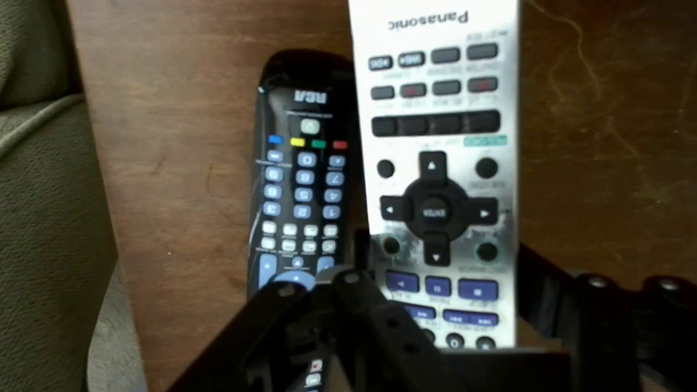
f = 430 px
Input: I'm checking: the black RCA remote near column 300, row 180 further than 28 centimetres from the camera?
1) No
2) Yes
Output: 1)
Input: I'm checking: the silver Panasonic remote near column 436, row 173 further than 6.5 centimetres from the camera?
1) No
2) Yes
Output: 2)
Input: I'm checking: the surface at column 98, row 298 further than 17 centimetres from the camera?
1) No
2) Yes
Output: 2)
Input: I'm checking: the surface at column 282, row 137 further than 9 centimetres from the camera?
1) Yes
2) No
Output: 1)
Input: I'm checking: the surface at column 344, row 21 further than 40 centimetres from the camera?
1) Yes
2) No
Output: 2)
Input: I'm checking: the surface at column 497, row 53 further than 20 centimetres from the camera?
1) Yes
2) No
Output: 2)
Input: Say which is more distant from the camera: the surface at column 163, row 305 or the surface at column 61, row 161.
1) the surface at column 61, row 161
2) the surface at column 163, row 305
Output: 1)
